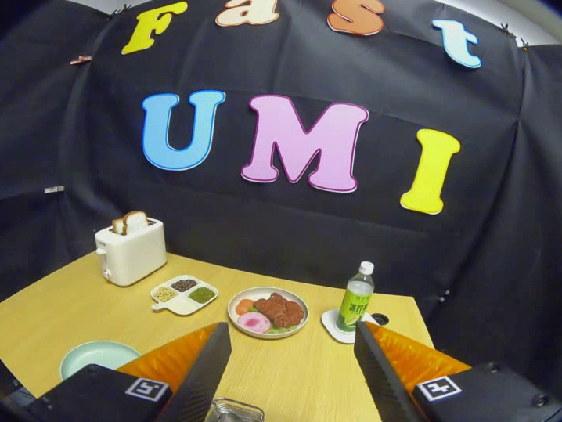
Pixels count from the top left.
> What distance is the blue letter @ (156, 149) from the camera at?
Around 77.6 centimeters.
